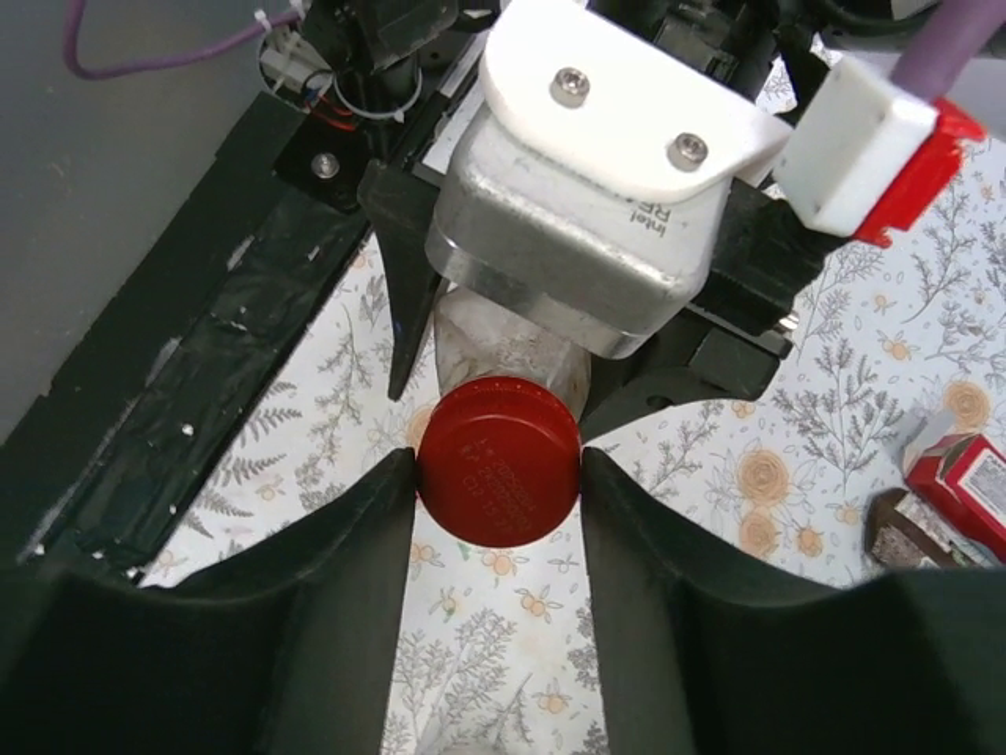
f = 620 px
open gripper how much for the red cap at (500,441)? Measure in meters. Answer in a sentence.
Measured across, the red cap at (500,441) comes to 0.038 m.

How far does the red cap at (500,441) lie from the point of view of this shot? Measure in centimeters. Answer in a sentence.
The red cap at (500,441) lies at roughly 14.1 cm from the camera.

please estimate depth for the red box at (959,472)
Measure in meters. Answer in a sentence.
The camera sees the red box at (959,472) at a depth of 0.421 m.

